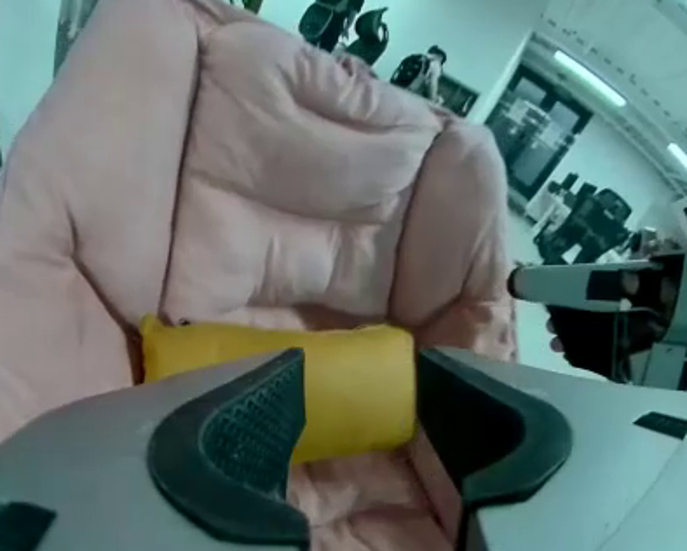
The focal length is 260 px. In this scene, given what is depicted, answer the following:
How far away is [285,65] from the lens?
268 mm

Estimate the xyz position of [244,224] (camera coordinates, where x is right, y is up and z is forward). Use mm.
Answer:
(-133, 66, 339)

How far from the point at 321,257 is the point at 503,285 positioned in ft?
1.133

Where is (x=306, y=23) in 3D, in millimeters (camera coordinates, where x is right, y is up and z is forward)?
(-450, 2709, 2064)

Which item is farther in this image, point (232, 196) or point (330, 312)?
point (330, 312)

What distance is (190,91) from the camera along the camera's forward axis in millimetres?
220

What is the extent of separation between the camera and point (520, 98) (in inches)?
128.29

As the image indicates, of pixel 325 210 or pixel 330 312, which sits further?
pixel 330 312

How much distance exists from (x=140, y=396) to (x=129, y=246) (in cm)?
22.1

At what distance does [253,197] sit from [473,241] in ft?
1.256

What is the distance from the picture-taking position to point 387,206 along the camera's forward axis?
42.6 centimetres

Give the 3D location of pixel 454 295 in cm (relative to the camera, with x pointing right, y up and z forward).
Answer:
(21.0, -4.3, 48.6)

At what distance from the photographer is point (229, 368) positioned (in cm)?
7.7

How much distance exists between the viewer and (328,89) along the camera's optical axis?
30.7cm

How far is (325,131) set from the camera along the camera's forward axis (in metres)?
0.315

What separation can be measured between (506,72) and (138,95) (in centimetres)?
381.7

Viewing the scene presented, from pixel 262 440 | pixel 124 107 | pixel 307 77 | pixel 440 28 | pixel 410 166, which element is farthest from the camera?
pixel 440 28

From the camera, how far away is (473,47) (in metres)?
2.234

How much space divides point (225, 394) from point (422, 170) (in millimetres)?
476

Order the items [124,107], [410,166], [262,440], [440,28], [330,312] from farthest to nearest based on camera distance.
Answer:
[440,28] → [330,312] → [410,166] → [124,107] → [262,440]

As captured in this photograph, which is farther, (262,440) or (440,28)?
(440,28)

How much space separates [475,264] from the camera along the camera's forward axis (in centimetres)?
46.3

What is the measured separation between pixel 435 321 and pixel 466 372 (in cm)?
46.8
